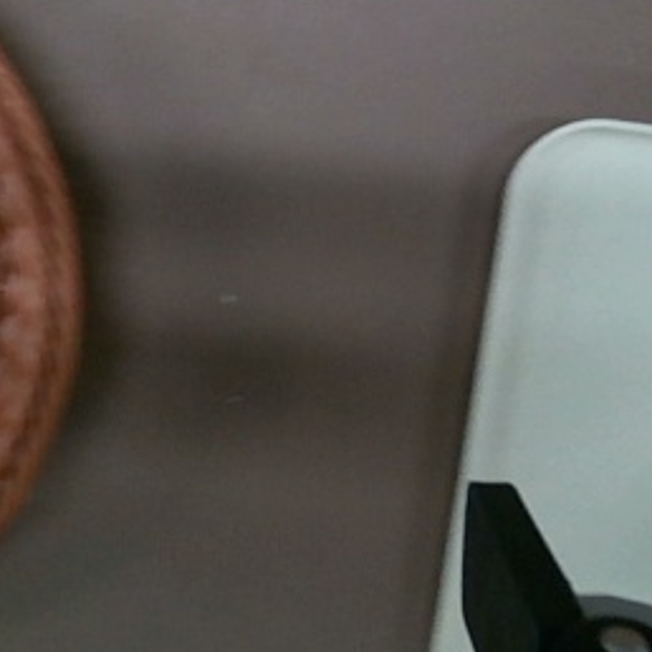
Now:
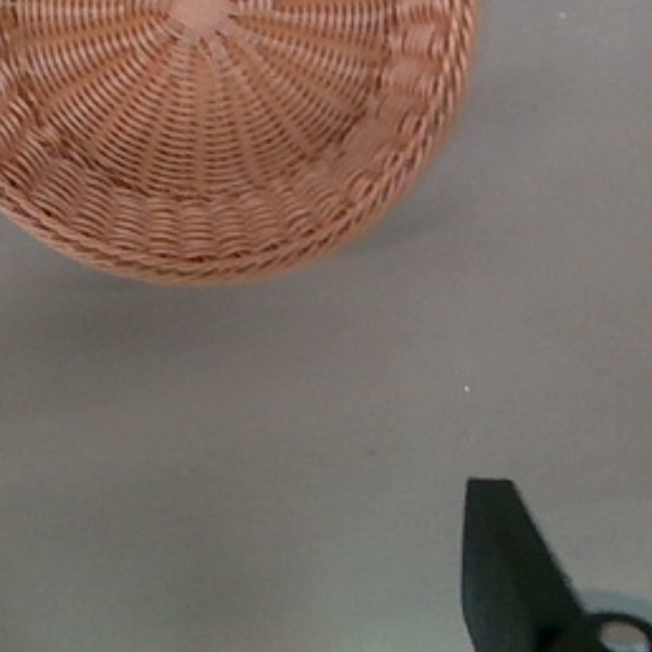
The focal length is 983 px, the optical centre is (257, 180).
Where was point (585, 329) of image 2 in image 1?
out of view
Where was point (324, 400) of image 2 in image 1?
out of view
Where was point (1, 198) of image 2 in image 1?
out of view
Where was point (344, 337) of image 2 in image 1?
out of view
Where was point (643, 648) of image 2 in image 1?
on the gripper
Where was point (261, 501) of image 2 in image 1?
out of view
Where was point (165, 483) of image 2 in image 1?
out of view
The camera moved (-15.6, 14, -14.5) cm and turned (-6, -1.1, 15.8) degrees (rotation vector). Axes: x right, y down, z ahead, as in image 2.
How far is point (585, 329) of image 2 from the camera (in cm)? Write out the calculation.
In image 1: out of view, so can't triangulate
Estimated depth ~ 60.7 cm
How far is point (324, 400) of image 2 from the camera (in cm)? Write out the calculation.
In image 1: out of view, so can't triangulate
Estimated depth ~ 61.8 cm
